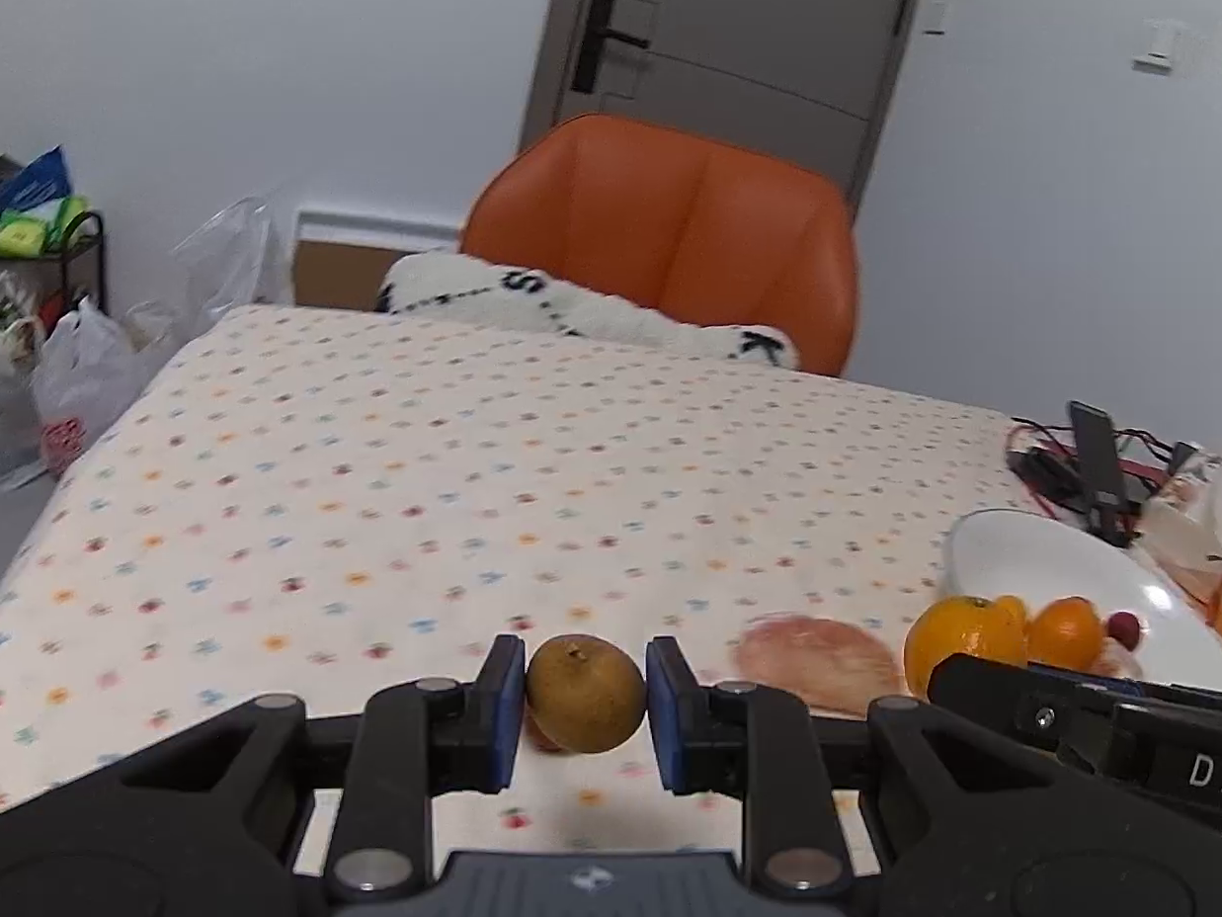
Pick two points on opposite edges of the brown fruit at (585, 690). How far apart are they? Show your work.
Actual span: about 2.3 cm
Opposite edges: (585, 635), (585, 752)
Span in the image = 752 - 635 = 117 px
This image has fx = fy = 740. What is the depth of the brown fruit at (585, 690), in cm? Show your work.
Distance = focal length * actual span / span in the image = 740 * 2.3 / 117 = 14.5 cm
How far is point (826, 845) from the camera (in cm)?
6.3
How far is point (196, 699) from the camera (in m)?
0.207
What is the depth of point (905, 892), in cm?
5.3
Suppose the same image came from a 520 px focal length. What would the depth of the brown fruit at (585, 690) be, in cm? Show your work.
Distance = focal length * actual span / span in the image = 520 * 2.3 / 117 = 10.2 cm
